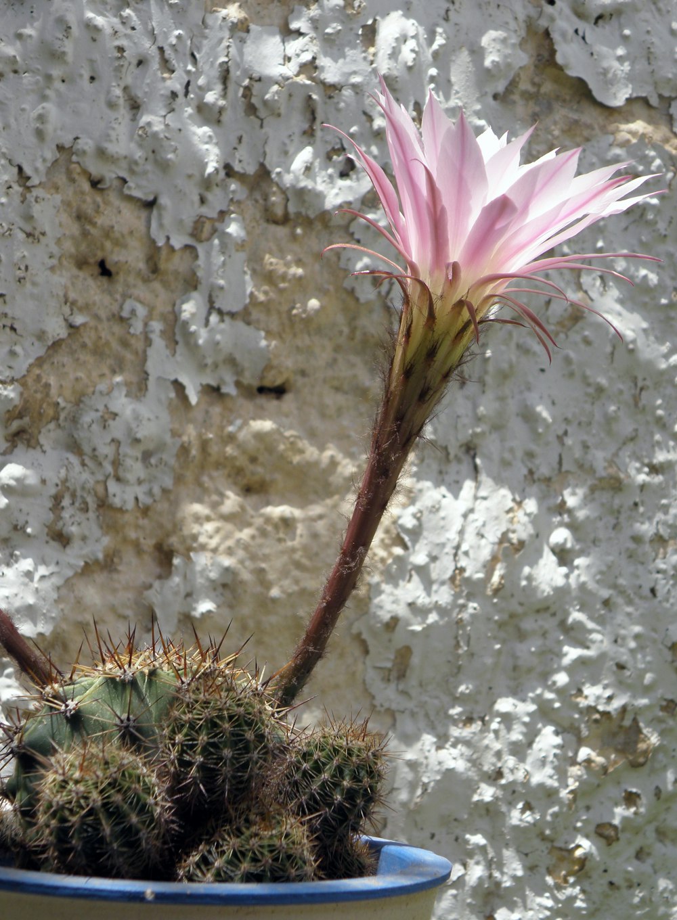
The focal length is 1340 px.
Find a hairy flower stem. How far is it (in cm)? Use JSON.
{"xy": [373, 492], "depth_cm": 44.1}
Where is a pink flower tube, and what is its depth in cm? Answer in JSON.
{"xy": [453, 291], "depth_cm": 42.4}
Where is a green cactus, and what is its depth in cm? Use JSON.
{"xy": [217, 740], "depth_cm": 39.9}
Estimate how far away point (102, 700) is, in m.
0.406
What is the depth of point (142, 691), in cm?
40.9
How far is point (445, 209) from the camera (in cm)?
41.3
